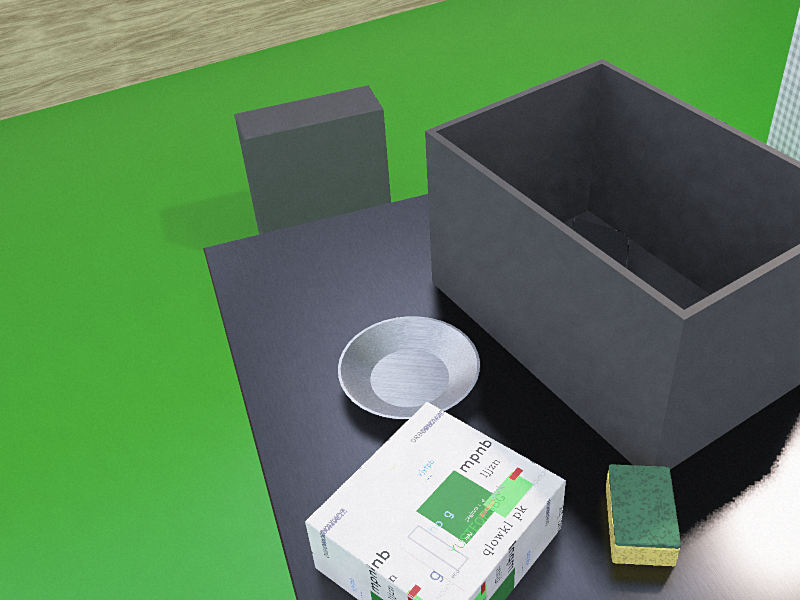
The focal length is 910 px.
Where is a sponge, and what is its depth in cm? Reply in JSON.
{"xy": [642, 515], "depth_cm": 82.8}
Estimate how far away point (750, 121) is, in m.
3.12
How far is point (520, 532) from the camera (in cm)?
77.5
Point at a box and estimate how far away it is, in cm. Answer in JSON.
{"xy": [437, 516], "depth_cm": 79.2}
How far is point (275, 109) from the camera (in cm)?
248.0
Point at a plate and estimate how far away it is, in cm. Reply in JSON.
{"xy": [408, 366], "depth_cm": 103.0}
